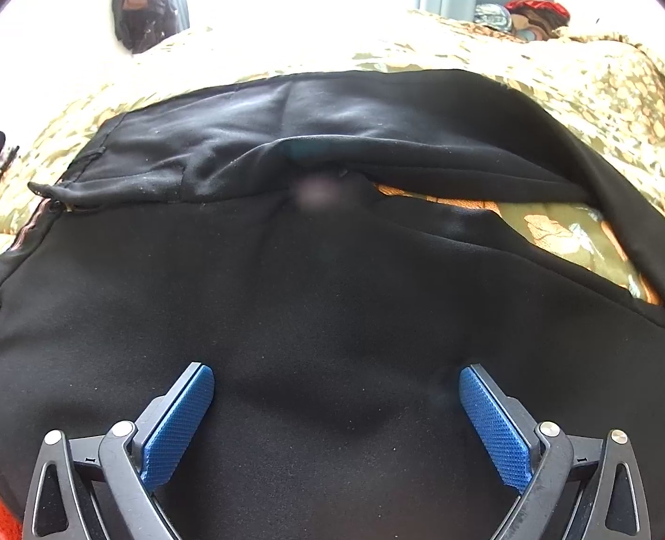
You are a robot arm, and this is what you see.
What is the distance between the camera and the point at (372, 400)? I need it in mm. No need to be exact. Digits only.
86
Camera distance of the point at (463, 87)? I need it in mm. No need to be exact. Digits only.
202
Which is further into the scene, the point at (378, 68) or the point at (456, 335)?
point at (378, 68)
